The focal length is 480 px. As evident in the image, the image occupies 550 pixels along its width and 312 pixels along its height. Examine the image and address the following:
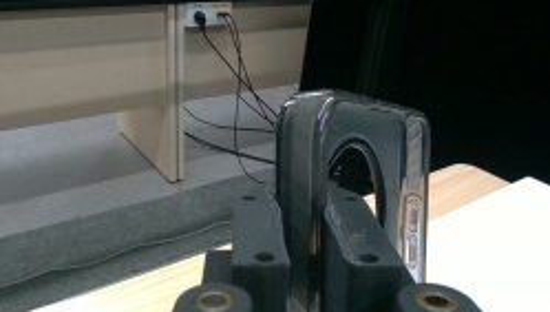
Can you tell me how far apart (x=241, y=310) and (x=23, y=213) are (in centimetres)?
181.1

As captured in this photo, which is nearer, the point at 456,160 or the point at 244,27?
the point at 456,160

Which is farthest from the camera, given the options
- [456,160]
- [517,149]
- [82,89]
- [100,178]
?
[100,178]

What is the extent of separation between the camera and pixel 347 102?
0.111 meters

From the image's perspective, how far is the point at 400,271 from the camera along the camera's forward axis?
7.8cm

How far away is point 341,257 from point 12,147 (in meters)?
2.318

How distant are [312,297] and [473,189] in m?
0.629

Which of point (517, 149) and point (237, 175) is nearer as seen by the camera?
point (517, 149)

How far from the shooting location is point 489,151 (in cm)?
131.8

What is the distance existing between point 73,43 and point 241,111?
31.53 inches

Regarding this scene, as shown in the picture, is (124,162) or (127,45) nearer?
(127,45)

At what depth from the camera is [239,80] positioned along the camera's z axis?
1.794 meters

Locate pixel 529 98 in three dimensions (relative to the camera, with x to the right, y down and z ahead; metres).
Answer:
(0.624, -0.139, 1.215)

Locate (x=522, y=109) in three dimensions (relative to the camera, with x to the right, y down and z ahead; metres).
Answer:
(0.618, -0.114, 1.232)

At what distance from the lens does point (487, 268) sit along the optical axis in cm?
48.0

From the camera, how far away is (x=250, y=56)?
179.8 cm

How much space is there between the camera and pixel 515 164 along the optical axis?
49.95 inches

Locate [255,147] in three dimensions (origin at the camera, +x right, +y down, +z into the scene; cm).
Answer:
(-9.1, -3.7, 217.3)

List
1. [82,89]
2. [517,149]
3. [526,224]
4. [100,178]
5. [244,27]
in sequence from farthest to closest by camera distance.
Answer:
[100,178]
[244,27]
[82,89]
[517,149]
[526,224]

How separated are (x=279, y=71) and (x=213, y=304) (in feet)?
6.129

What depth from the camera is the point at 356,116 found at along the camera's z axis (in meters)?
0.114

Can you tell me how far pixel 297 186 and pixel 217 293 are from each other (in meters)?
0.037

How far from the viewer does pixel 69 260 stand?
1.445 meters
